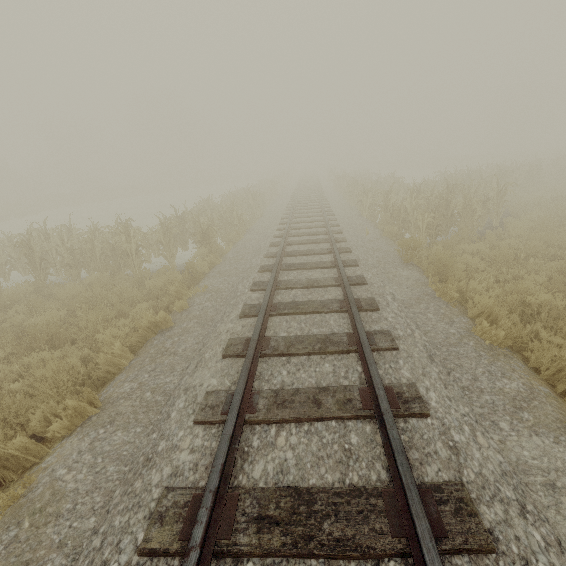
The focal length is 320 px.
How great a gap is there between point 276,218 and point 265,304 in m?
10.4

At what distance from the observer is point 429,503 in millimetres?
2430

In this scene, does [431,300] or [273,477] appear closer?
[273,477]

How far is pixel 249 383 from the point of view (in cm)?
395

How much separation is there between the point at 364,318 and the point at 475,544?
3.41 m

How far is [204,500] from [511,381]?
12.2 ft

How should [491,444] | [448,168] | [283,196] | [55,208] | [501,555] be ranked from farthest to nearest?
[448,168] > [55,208] > [283,196] > [491,444] > [501,555]

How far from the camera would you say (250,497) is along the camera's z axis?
265 cm

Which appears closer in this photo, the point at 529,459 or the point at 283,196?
the point at 529,459

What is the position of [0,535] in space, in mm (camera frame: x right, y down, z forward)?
(-2388, 2137, 2838)

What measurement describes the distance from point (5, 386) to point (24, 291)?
488cm

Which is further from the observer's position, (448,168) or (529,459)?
(448,168)

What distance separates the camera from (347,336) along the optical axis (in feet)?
15.6

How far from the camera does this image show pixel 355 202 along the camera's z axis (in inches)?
715

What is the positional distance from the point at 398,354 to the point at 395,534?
92.6 inches

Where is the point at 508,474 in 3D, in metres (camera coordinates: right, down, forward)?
(1.97, 1.66, 2.73)

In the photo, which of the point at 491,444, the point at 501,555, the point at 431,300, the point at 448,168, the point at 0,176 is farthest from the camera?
the point at 448,168

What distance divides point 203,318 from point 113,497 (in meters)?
3.52
